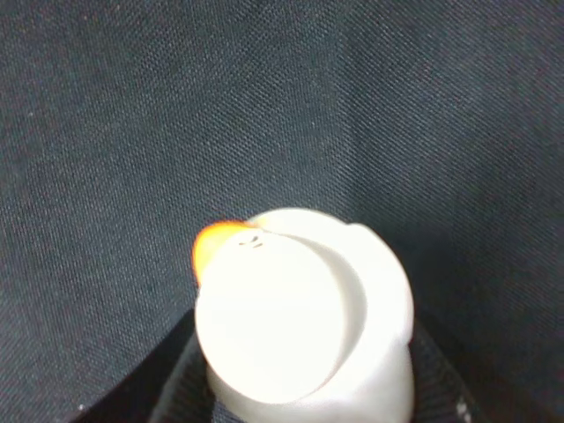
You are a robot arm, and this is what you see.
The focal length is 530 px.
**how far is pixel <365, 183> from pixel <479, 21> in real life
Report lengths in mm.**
Around 86 mm.

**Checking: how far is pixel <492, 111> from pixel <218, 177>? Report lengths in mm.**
Around 125 mm.

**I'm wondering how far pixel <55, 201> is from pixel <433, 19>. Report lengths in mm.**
Around 179 mm.

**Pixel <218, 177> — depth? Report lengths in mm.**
Around 234 mm.

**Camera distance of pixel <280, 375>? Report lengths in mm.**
Around 87 mm.

